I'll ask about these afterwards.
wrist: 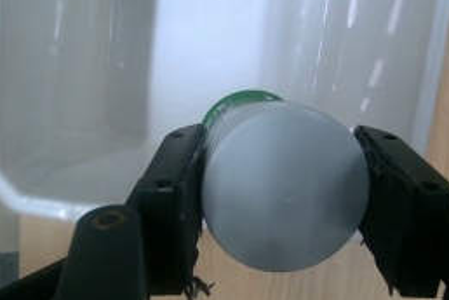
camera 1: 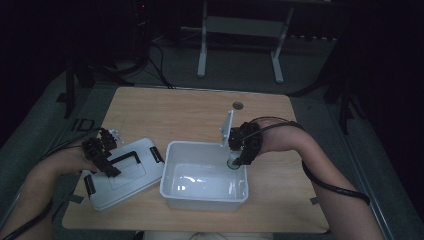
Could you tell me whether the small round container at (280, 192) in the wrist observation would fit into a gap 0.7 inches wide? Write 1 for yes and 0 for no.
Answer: 0
